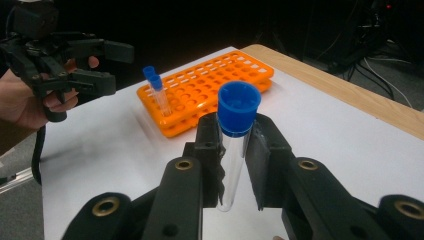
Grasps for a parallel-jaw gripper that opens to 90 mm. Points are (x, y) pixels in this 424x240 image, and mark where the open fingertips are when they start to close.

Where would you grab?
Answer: [[144, 95], [167, 84]]

